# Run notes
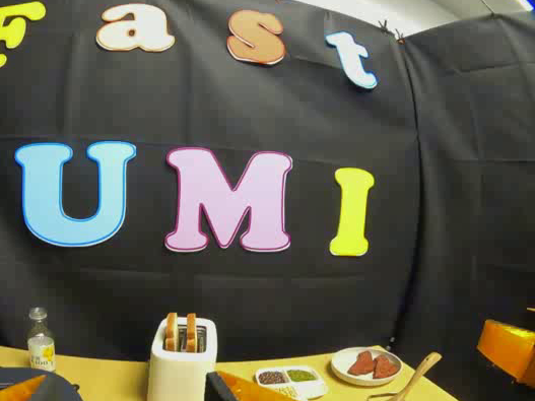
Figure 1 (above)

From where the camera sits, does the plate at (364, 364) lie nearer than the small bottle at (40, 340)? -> No
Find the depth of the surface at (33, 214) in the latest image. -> 65.4 cm
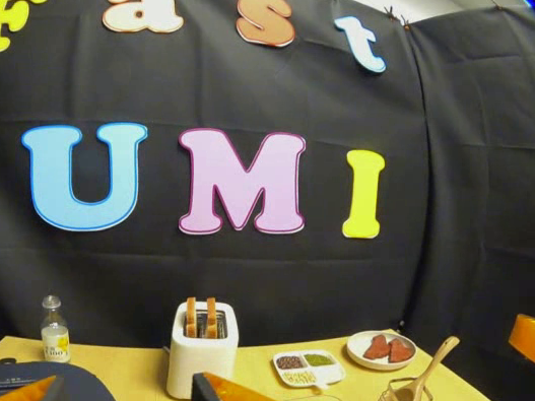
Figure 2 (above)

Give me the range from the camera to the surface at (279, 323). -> 86.7 cm
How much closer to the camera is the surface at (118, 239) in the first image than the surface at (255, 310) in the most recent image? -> 11.0 cm
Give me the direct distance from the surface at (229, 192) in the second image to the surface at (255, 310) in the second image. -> 36.6 cm
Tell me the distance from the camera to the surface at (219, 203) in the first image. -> 83.6 cm
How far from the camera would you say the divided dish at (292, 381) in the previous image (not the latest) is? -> 66.6 cm
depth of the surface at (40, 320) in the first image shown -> 52.9 cm
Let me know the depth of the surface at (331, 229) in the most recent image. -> 90.5 cm
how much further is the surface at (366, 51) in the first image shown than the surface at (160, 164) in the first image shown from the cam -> 24.4 cm
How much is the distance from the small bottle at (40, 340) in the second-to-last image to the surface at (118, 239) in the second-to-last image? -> 34.2 cm
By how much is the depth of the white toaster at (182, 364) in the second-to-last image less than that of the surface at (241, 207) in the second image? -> 35.4 cm
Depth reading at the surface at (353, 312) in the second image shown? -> 93.6 cm
